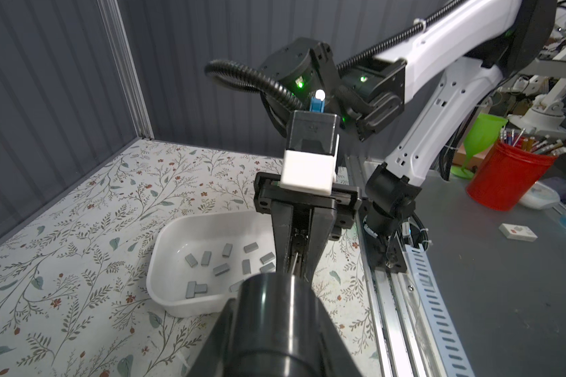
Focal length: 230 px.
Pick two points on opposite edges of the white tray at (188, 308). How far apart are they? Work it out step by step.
Real span ~ 16.6 cm
Edge pixels: (204, 213), (215, 312)
Span in pixels = sqrt((215 - 204)**2 + (312 - 213)**2) = 100 px
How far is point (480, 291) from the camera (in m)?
0.422
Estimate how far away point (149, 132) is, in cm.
85.1
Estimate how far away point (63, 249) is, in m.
0.440
